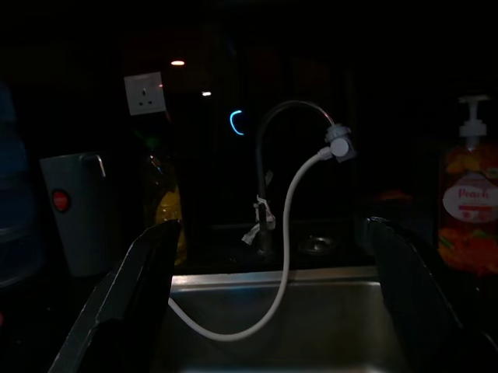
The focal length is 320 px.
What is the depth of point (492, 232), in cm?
44.9
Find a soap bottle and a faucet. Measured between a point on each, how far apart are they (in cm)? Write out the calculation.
Soap bottle: at (468, 227), depth ≈ 46.1 cm
Faucet: at (265, 250), depth ≈ 60.7 cm
Gap in the image plane ≈ 29.9 cm
Depth gap = 60.7 − 46.1 = 14.6 cm
Distance = √(gap in the image plane² + depth gap²) = √(29.9² + 14.6²) = 33.3 cm
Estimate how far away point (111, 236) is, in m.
0.596
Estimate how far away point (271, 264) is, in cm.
58.2
